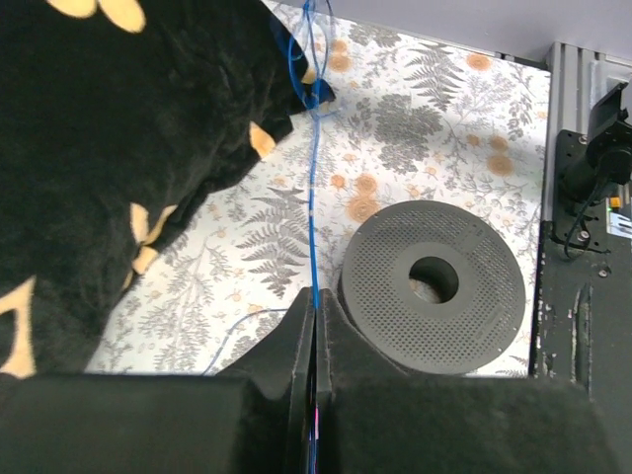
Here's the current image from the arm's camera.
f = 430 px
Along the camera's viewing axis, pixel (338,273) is 52.7cm out.
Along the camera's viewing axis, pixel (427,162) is 61.3cm out.
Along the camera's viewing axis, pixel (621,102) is 46.8cm out.
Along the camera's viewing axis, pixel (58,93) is 37.0cm out.
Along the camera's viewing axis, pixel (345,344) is 9.3cm out.
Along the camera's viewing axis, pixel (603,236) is 56.0cm out.
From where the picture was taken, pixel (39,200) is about 35.6cm away.
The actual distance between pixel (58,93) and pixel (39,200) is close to 9.6cm.
